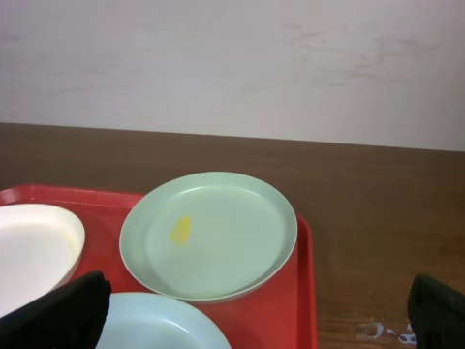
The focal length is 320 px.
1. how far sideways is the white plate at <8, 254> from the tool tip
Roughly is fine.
10 inches left.
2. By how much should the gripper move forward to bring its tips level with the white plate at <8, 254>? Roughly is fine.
7 inches.
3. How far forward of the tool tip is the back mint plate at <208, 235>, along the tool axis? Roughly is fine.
9 inches.
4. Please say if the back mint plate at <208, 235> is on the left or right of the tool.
Left.
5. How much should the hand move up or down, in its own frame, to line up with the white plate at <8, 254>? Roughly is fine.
6 inches down.
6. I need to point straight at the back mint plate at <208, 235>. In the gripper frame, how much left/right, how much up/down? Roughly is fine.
2 inches left / 5 inches down.
